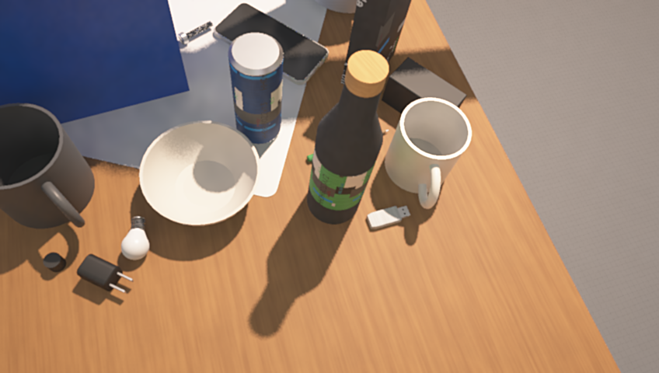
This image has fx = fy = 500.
Quick one: depth of point (271, 8) in cm? Return JSON. -> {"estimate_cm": 68.5}
Find the distance between the can at (256, 85) and the camera. (Unit: cm) Return JSON. -> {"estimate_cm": 48.4}
If I'm looking through this camera, how far away is the cap at (54, 262) in cm? Return JSON. -> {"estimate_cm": 48.6}
Give the depth of the bolt at (193, 33) relative to the camera. (Unit: cm) Return JSON. -> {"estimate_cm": 63.8}
how far away is the cap at (54, 262) from the can at (256, 85)
(Unit: cm) Return JSON. -> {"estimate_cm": 26.3}
Please determine how far apart the bolt at (193, 33) and the charger at (101, 273) are. (Unit: cm) Return JSON. -> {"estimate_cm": 32.8}
Less than 23 cm from the camera: is that where the charger at (101, 273) is? Return JSON. -> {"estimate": false}
I'd like the distance from the camera to point (227, 135). (Unit: cm) Return JSON. -> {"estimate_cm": 55.1}
